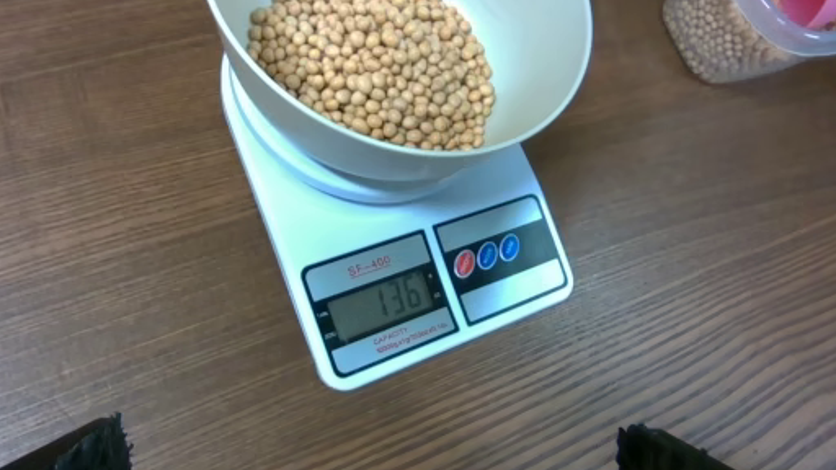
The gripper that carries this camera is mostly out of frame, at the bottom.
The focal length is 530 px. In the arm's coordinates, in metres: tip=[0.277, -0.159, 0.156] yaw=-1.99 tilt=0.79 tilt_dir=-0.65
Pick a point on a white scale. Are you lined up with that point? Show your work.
White scale: at (420, 263)
Spot straight below the gripper: (300, 439)
Gap right in the picture ≈ 0.054 m
Gap up in the picture ≈ 0.086 m
Picture right, in the arm's axes = (cos(yaw), sin(yaw)) = (cos(-1.99), sin(-1.99)) = (-0.407, -0.913)
Picture up, in the arm's axes = (-sin(yaw), cos(yaw)) = (0.913, -0.407)
Move = gap right × picture right + gap up × picture up = 0.054 × (-0.407, -0.913) + 0.086 × (0.913, -0.407) = (0.057, -0.084) m
Goal = tip + move = (0.277, -0.159) + (0.057, -0.084) = (0.334, -0.243) m
Length of the move = √(0.057² + (-0.084)²) = 0.102 m
Lined up (within 0.02 m)? 0.102 ≥ 0.02, so no
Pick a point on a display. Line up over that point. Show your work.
Display: at (394, 301)
Spot straight below the gripper: (300, 439)
Gap right in the picture ≈ 0.041 m
Gap up in the picture ≈ 0.066 m
Picture right, in the arm's axes = (cos(yaw), sin(yaw)) = (cos(-1.99), sin(-1.99)) = (-0.407, -0.913)
Picture up, in the arm's axes = (-sin(yaw), cos(yaw)) = (0.913, -0.407)
Move = gap right × picture right + gap up × picture up = 0.041 × (-0.407, -0.913) + 0.066 × (0.913, -0.407) = (0.044, -0.064) m
Goal = tip + move = (0.277, -0.159) + (0.044, -0.064) = (0.321, -0.223) m
Length of the move = √(0.044² + (-0.064)²) = 0.078 m
Lined up to begin with (within 0.02 m)? 0.078 ≥ 0.02, so no
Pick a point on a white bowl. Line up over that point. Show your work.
White bowl: at (524, 7)
Spot straight below the gripper: (300, 439)
Gap right in the picture ≈ 0.092 m
Gap up in the picture ≈ 0.206 m
Picture right, in the arm's axes = (cos(yaw), sin(yaw)) = (cos(-1.99), sin(-1.99)) = (-0.407, -0.913)
Picture up, in the arm's axes = (-sin(yaw), cos(yaw)) = (0.913, -0.407)
Move = gap right × picture right + gap up × picture up = 0.092 × (-0.407, -0.913) + 0.206 × (0.913, -0.407) = (0.151, -0.168) m
Goal = tip + move = (0.277, -0.159) + (0.151, -0.168) = (0.428, -0.327) m
Length of the move = √(0.151² + (-0.168)²) = 0.226 m
Lined up to begin with (within 0.02 m)? 0.226 ≥ 0.02, so no
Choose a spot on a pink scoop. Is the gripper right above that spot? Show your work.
Pink scoop: at (807, 0)
Spot straight below the gripper: (300, 439)
Gap right in the picture ≈ 0.308 m
Gap up in the picture ≈ 0.276 m
Picture right, in the arm's axes = (cos(yaw), sin(yaw)) = (cos(-1.99), sin(-1.99)) = (-0.407, -0.913)
Picture up, in the arm's axes = (-sin(yaw), cos(yaw)) = (0.913, -0.407)
Move = gap right × picture right + gap up × picture up = 0.308 × (-0.407, -0.913) + 0.276 × (0.913, -0.407) = (0.127, -0.394) m
Goal = tip + move = (0.277, -0.159) + (0.127, -0.394) = (0.404, -0.553) m
Length of the move = √(0.127² + (-0.394)²) = 0.414 m
Lined up (within 0.02 m)? 0.414 ≥ 0.02, so no
